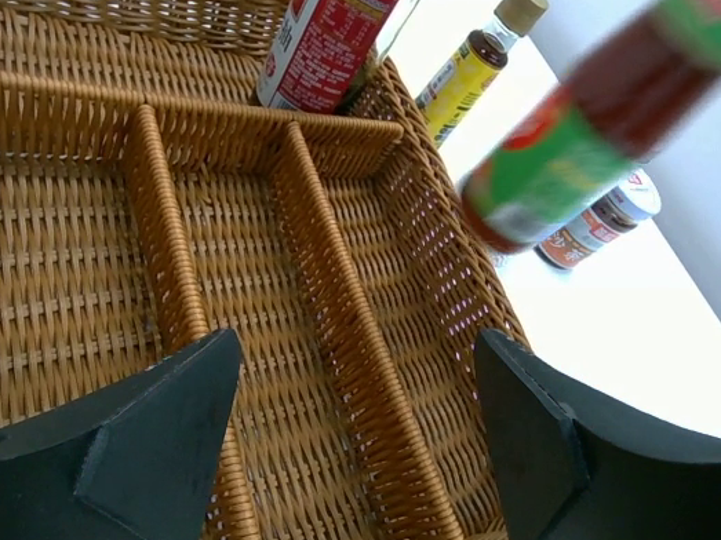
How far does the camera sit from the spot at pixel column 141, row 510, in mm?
About 88 mm.
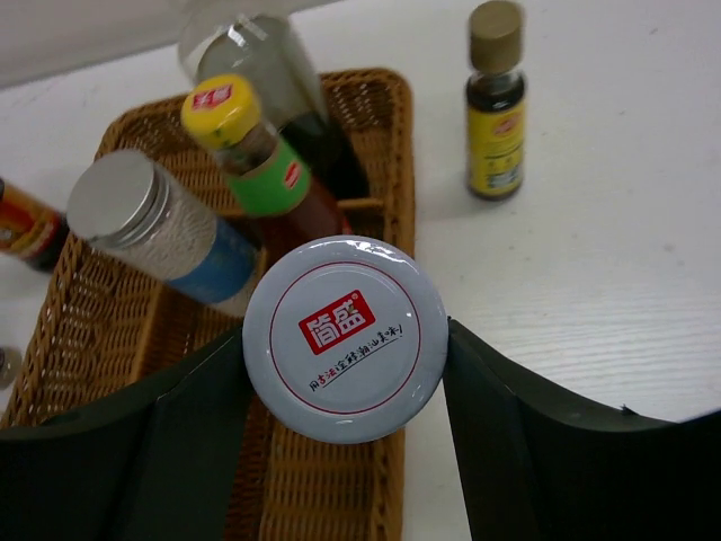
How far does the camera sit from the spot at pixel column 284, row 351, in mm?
About 128 mm.
